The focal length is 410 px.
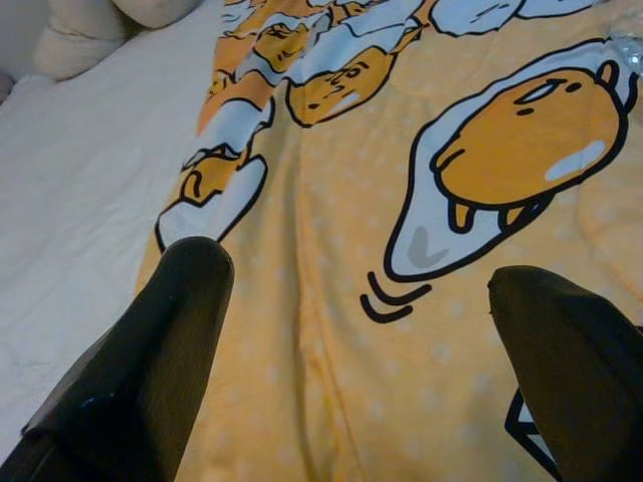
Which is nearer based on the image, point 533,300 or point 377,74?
point 533,300

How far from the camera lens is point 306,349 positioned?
25.6 centimetres

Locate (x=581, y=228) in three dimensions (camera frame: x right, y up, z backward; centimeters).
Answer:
(15.2, 0.8, -23.9)

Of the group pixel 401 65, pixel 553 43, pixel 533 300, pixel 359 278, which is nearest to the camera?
pixel 533 300

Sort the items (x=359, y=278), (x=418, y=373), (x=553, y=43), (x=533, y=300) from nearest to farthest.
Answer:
(x=533, y=300), (x=418, y=373), (x=359, y=278), (x=553, y=43)

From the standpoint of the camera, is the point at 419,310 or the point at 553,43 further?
the point at 553,43

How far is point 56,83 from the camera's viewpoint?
105.3 cm

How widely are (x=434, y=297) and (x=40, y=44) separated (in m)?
1.211

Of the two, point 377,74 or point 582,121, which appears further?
point 377,74

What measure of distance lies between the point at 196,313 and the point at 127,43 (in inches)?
46.64

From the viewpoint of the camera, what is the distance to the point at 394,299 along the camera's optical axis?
10.06 inches

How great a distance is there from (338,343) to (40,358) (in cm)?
29.8

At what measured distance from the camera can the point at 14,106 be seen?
1058mm

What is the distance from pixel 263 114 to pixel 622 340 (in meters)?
0.403

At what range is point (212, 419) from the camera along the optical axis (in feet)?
0.828

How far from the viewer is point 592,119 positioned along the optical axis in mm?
281

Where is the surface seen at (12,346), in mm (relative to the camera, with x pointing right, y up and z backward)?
(-307, -104, -400)

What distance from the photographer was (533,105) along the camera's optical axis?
311 millimetres

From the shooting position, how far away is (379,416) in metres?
0.223

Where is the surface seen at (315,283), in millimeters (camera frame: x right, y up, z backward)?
(-5, -29, -283)

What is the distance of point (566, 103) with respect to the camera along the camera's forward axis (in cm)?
29.9

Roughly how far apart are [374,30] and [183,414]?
21.19 inches

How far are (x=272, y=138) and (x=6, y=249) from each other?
0.421 metres
